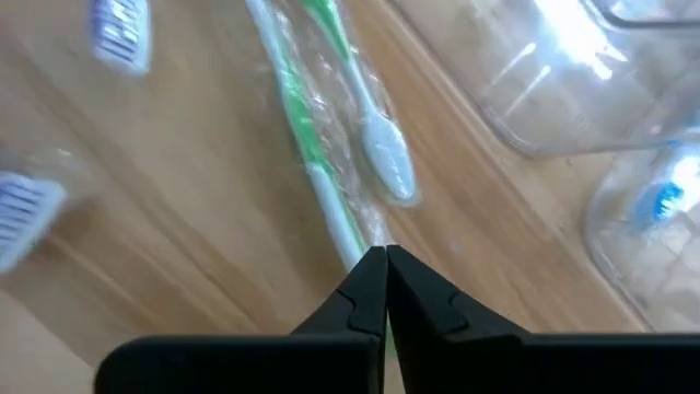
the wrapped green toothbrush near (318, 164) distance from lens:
13.4 centimeters
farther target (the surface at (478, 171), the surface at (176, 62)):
the surface at (478, 171)
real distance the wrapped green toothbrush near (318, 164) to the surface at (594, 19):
17.0 centimeters
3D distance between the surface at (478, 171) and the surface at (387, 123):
4.9 centimeters
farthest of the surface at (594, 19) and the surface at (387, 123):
the surface at (594, 19)
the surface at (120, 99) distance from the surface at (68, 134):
2.0 centimeters
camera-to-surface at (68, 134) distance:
11.7 centimeters
